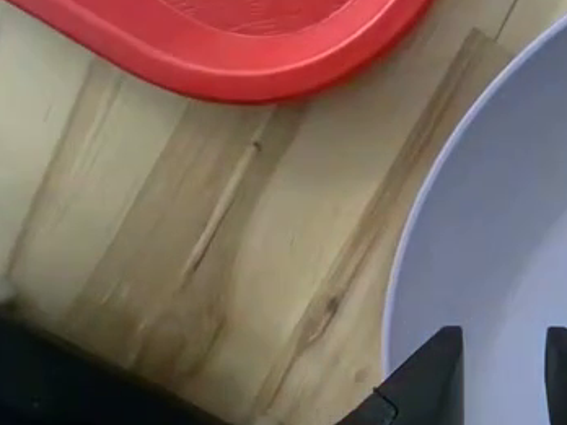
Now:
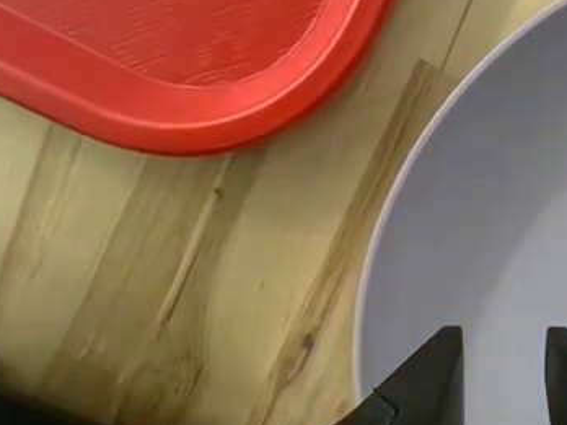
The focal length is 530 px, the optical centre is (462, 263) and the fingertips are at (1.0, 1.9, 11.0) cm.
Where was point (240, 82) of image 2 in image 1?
[290, 34]
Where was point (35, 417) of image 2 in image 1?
[56, 353]
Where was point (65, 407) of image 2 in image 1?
[86, 348]
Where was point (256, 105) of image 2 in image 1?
[305, 59]
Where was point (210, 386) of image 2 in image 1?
[230, 343]
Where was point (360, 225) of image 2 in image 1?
[397, 192]
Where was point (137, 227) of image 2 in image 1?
[172, 173]
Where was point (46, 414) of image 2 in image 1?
[67, 351]
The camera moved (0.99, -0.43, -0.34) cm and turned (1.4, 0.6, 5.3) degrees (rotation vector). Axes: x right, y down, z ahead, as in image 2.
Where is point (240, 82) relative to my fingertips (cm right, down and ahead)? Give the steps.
In image 1: (290, 34)
Lens distortion: small
Corrected for the turn = (290, 34) rotated by (-1.4, -0.6, -5.3) degrees = (266, 65)
Shift in x = 266 - 240 = 26 px
Pixels from centre = 266 - 462 = -196 px
Depth = (focal length × move right - pixels from centre × move ahead) / shift = (530 × 0.99 - (-196) × (-0.34)) / 26 = (524.7 - 66.64) / 26 = 458.06 / 26 = 17.6 cm
Right of the camera ≈ -7.5 cm
Down from the camera ≈ -6.1 cm
Offset = (right, down, depth) - fingertips = (-7.5, -6.1, 17.6) - (1.0, 1.9, 11.0) = (-8.5, -8.0, 6.6) cm
Between the fingers? no
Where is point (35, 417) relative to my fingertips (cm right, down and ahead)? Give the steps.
In image 1: (56, 353)
Lens distortion: small, but the point shifts too little to triangulate reliably
Depth by eye ≈ 17.7 cm
Right of the camera ≈ -14.5 cm
Down from the camera ≈ 5.2 cm
Offset = (right, down, depth) - fingertips = (-14.5, 5.2, 17.7) - (1.0, 1.9, 11.0) = (-15.5, 3.3, 6.7) cm
Between the fingers? no
